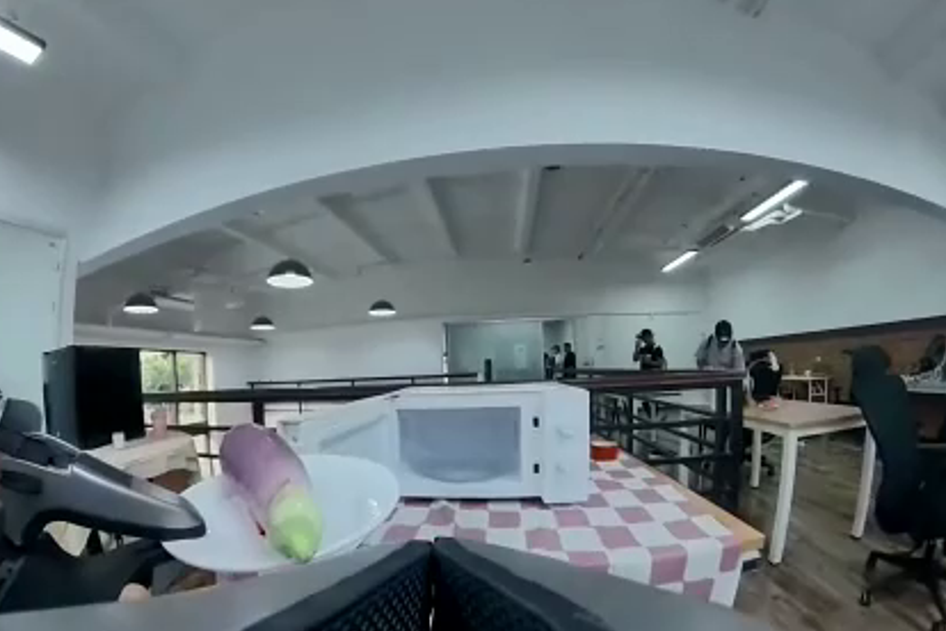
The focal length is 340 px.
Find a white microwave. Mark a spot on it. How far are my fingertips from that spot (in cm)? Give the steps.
Where the fingertips would meet: at (415, 529), depth ≈ 10.7 cm
White microwave: at (478, 442), depth ≈ 79.8 cm
Forward = object depth - fingertip depth = 79.8 - 10.7 = 69.1 cm
Right of the fingertips ≈ 10.7 cm
Down from the fingertips ≈ 12.4 cm
Straight-line distance = sqrt(forward^2 + right^2 + down^2) = sqrt(69.1^2 + 10.7^2 + 12.4^2) = 71.0 cm
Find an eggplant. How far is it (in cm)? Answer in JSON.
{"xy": [266, 469], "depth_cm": 17.7}
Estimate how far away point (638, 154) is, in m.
1.487
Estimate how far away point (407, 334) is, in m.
6.011
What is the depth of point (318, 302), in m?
6.167
